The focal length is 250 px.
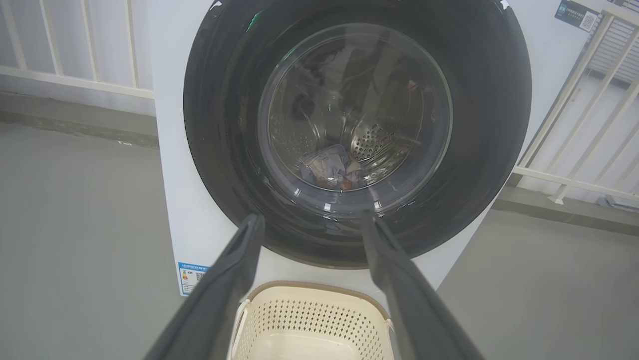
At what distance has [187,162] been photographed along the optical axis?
0.383 meters

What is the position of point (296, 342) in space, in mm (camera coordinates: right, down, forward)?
(-49, 360, 514)

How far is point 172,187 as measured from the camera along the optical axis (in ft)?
1.326

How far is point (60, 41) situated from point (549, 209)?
2.349 m

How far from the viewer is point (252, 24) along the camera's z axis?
0.274 meters

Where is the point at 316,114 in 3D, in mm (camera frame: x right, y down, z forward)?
(-4, -91, 379)

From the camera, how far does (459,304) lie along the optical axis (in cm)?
68.5

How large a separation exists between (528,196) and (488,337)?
3.505ft

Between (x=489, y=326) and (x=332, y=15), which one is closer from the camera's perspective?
(x=332, y=15)

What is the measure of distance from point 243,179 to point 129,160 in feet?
2.815

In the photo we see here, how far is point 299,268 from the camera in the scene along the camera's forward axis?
1.622 feet

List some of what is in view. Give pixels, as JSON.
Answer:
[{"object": "clothes", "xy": [329, 168]}]

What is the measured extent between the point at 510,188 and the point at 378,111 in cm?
134.8

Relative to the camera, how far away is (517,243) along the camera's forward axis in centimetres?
102.8

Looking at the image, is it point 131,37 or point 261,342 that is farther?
point 131,37

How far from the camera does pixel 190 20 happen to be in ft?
0.935

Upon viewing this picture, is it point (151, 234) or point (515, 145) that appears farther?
point (151, 234)

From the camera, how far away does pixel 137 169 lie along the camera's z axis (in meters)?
0.906
